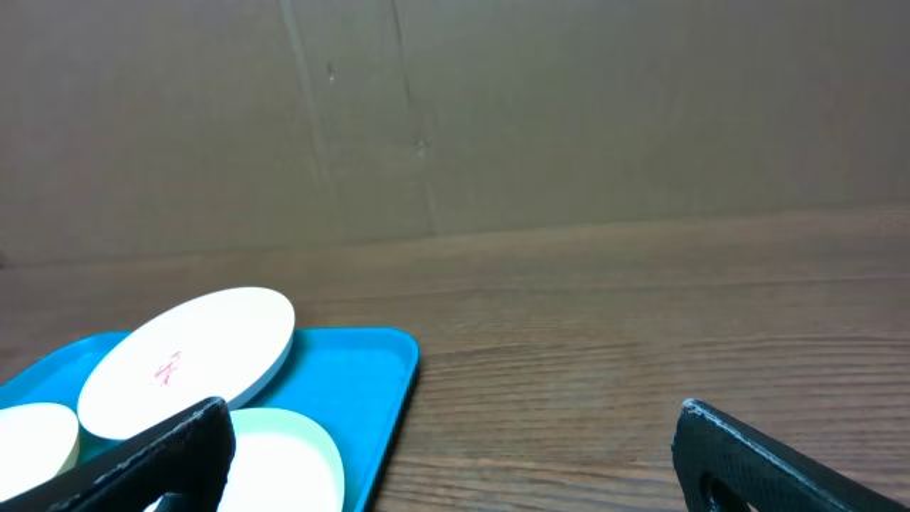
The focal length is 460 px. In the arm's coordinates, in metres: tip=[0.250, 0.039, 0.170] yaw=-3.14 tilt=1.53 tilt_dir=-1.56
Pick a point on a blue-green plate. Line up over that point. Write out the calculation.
Blue-green plate: at (285, 455)
Going straight down, the gripper lands: below the picture
Offset right in the picture: about -0.145 m
Offset up in the picture: about 0.151 m
Picture right, in the arm's axes = (cos(yaw), sin(yaw)) = (cos(-3.14), sin(-3.14)) = (-1.000, -0.002)
Picture up, in the arm's axes = (-sin(yaw), cos(yaw)) = (0.002, -1.000)
Move = offset right * picture right + offset up * picture up = -0.145 * (-1.000, -0.002) + 0.151 * (0.002, -1.000) = (0.145, -0.151) m
Goal = tip + move = (0.250, 0.039) + (0.145, -0.151) = (0.395, -0.112) m
Length of the move = sqrt(0.145^2 + (-0.151)^2) = 0.209 m
Already lined up (within 0.02 m)? 0.209 >= 0.02, so no
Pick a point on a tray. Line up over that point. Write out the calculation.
Tray: at (378, 373)
Going straight down, the gripper lands: below the picture
Offset right in the picture: about -0.092 m
Offset up in the picture: about 0.234 m
Picture right, in the arm's axes = (cos(yaw), sin(yaw)) = (cos(-3.14), sin(-3.14)) = (-1.000, -0.002)
Picture up, in the arm's axes = (-sin(yaw), cos(yaw)) = (0.002, -1.000)
Move = offset right * picture right + offset up * picture up = -0.092 * (-1.000, -0.002) + 0.234 * (0.002, -1.000) = (0.092, -0.234) m
Goal = tip + move = (0.250, 0.039) + (0.092, -0.234) = (0.342, -0.195) m
Length of the move = sqrt(0.092^2 + (-0.234)^2) = 0.251 m
Already lined up (within 0.02 m)? 0.251 >= 0.02, so no
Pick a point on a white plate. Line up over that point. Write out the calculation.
White plate: at (188, 360)
Going straight down, the gripper lands: below the picture
Offset right in the picture: about -0.282 m
Offset up in the picture: about 0.272 m
Picture right, in the arm's axes = (cos(yaw), sin(yaw)) = (cos(-3.14), sin(-3.14)) = (-1.000, -0.002)
Picture up, in the arm's axes = (-sin(yaw), cos(yaw)) = (0.002, -1.000)
Move = offset right * picture right + offset up * picture up = -0.282 * (-1.000, -0.002) + 0.272 * (0.002, -1.000) = (0.283, -0.271) m
Goal = tip + move = (0.250, 0.039) + (0.283, -0.271) = (0.533, -0.232) m
Length of the move = sqrt(0.283^2 + (-0.271)^2) = 0.392 m
Already lined up (within 0.02 m)? 0.392 >= 0.02, so no
